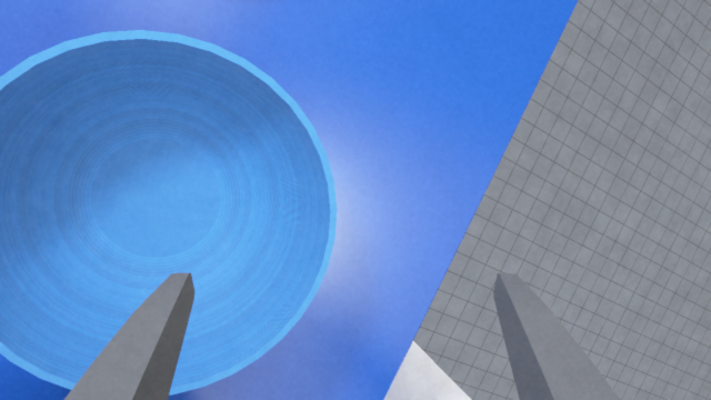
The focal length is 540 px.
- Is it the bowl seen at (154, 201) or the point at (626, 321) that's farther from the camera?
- the point at (626, 321)
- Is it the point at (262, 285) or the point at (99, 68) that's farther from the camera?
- the point at (262, 285)
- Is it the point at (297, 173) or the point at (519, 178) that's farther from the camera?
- the point at (519, 178)
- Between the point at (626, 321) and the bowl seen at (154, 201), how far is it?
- approx. 133.5 cm
